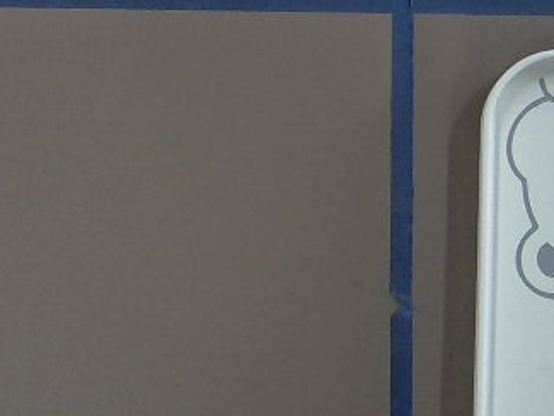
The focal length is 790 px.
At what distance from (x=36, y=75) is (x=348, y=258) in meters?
0.160

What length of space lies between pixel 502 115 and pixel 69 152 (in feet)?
0.634

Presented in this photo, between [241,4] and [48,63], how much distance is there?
0.293 feet

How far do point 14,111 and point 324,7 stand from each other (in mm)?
145

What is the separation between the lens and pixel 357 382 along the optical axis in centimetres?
36.3

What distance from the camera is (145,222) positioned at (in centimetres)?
35.1

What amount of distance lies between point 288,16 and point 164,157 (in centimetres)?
8.4

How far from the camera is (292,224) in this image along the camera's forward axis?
1.167ft

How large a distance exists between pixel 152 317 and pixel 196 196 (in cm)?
5.7

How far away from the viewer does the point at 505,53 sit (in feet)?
1.170

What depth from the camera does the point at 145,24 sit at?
34.5cm

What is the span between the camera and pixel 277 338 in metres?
0.359

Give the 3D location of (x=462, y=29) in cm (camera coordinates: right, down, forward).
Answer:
(8.4, -8.0, 35.5)

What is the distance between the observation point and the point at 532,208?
1.182 feet

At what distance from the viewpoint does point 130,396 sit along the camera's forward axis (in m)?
0.357

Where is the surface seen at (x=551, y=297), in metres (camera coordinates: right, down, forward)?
(0.123, 0.040, 0.364)

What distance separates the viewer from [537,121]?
35.8cm

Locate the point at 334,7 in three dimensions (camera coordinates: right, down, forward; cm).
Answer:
(2.6, -9.0, 35.0)
